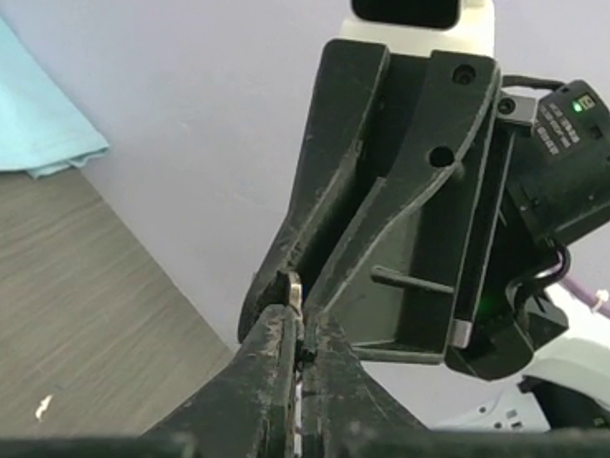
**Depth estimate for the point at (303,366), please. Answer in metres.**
0.107 metres

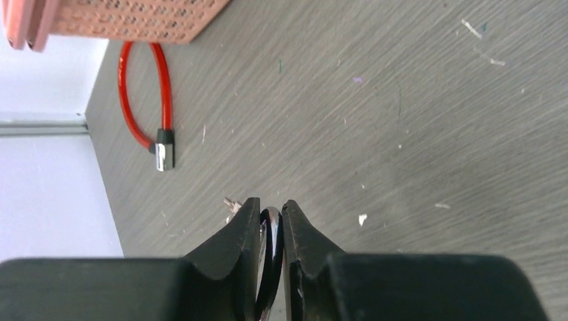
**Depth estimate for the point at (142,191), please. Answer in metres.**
0.571 metres

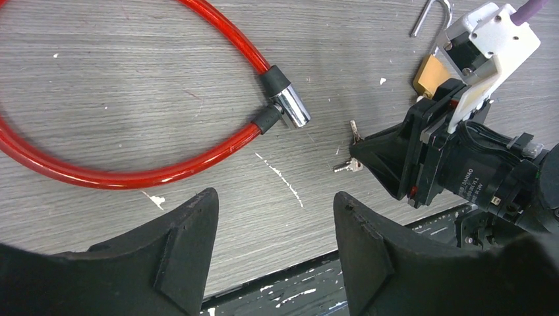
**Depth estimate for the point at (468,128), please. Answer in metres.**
0.211 metres

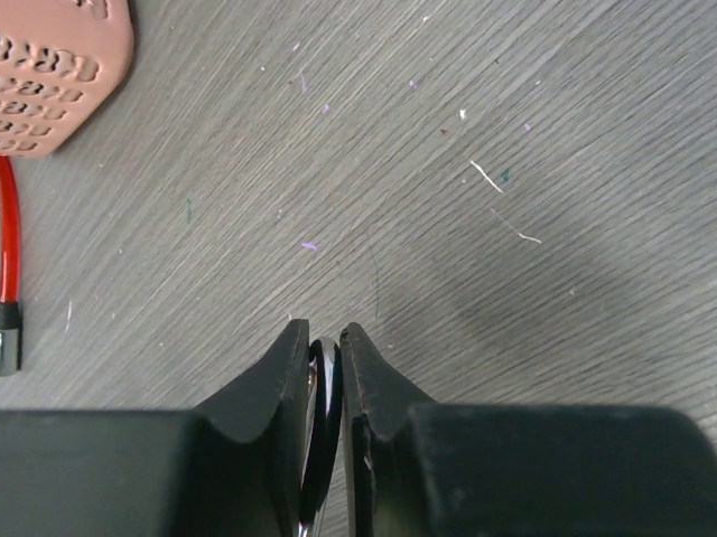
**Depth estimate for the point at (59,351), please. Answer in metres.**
0.345 metres

